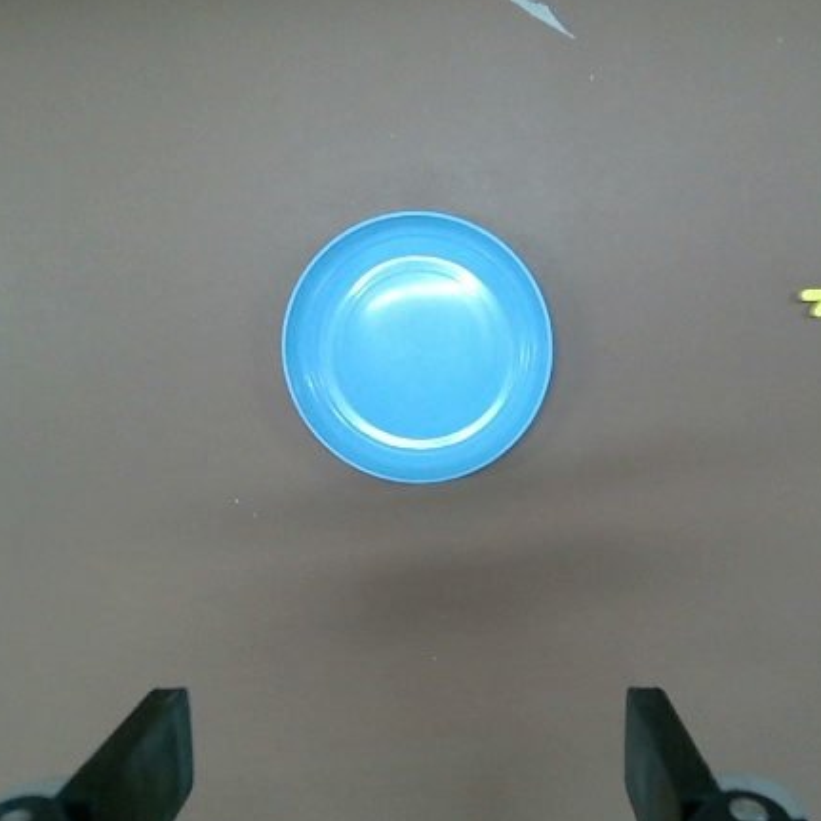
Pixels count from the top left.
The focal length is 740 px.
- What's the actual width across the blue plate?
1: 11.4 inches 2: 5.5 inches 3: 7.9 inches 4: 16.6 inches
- 3
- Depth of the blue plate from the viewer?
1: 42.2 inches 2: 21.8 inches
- 2
